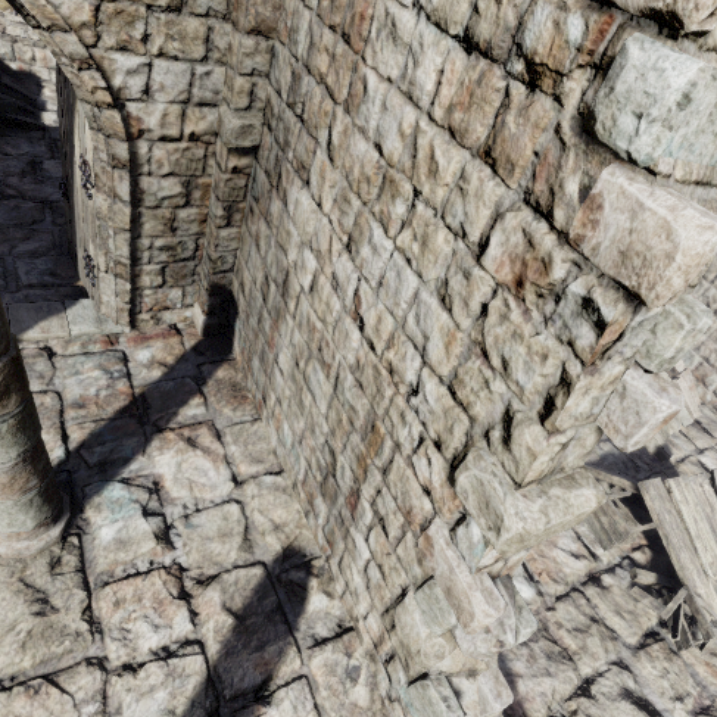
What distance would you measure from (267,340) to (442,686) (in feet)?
13.0

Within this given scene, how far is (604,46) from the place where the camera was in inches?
80.1

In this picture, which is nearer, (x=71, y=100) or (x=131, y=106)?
(x=131, y=106)

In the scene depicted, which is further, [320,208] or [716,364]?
[716,364]

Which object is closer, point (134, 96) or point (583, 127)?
point (583, 127)

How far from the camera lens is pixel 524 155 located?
244 centimetres

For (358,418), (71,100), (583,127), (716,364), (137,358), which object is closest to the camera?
(583,127)

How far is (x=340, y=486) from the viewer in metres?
4.72

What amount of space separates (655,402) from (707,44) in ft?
5.15

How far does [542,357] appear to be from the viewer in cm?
247

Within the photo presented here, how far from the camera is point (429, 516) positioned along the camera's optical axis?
11.6ft

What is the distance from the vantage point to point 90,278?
267 inches

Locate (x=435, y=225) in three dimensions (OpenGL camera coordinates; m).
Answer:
(0.49, 0.85, -3.06)

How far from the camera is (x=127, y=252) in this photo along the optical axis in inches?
238

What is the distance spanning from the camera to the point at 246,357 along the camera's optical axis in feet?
21.7

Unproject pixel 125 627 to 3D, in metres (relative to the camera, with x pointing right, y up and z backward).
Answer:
(-2.17, -2.51, -4.36)

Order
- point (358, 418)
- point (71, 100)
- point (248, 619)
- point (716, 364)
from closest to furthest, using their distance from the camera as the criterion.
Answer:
point (358, 418), point (248, 619), point (71, 100), point (716, 364)

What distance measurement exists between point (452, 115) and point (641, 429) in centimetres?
209

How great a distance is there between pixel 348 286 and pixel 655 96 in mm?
2574

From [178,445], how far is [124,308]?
2.21 m

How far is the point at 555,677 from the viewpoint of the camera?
17.0 ft

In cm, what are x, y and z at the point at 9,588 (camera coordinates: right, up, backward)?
(-321, -212, -432)

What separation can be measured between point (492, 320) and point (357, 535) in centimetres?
280
